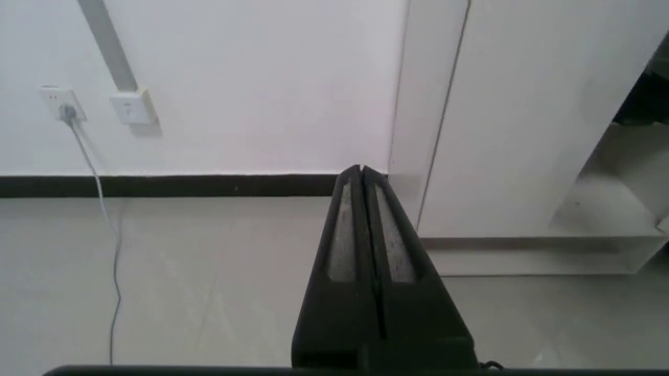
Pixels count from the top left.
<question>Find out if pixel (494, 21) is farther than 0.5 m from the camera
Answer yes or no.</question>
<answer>No</answer>
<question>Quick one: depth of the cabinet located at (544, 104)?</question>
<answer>Around 0.43 m</answer>
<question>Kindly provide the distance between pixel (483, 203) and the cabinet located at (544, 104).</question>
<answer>Around 0.18 m</answer>
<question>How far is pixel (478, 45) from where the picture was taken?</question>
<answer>Around 0.38 m</answer>
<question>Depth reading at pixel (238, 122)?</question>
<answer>Around 0.71 m</answer>
